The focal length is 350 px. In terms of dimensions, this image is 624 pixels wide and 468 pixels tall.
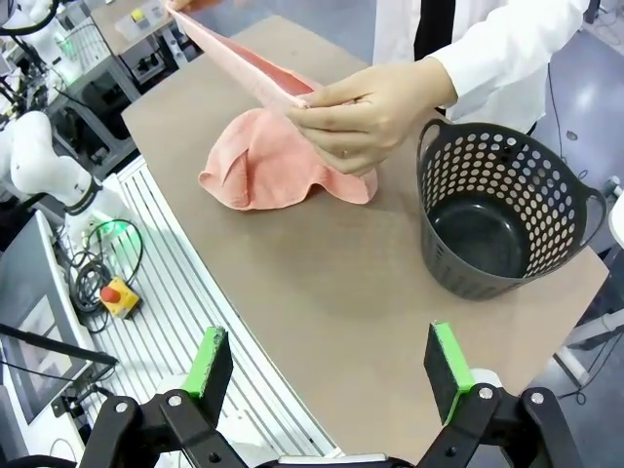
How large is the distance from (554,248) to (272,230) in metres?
0.497

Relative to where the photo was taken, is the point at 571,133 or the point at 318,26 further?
the point at 318,26

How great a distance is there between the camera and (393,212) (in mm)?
645

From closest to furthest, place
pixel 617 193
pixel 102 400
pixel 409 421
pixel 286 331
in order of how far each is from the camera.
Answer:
1. pixel 409 421
2. pixel 286 331
3. pixel 102 400
4. pixel 617 193

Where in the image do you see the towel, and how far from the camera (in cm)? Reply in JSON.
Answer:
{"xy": [277, 172], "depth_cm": 70.7}

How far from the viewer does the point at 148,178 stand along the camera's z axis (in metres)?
0.981

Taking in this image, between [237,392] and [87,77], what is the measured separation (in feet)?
5.608

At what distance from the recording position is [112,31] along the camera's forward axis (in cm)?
152.2

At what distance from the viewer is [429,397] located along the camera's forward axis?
504 millimetres

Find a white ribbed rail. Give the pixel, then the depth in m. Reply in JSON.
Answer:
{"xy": [185, 321], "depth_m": 0.771}

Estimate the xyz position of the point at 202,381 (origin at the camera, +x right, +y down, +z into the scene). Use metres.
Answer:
(-0.037, 0.047, 0.104)

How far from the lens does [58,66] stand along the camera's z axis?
4.456 feet

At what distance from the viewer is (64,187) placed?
2.371 feet

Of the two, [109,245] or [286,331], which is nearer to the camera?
[286,331]

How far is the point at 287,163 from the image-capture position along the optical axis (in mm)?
701

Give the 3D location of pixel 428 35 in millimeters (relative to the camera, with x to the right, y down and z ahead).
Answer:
(228, -409, 601)

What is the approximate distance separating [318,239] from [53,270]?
801 millimetres

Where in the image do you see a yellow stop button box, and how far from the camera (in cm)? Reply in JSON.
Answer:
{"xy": [119, 295], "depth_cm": 75.7}

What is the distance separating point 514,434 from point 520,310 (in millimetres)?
539

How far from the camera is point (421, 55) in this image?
65.1 centimetres
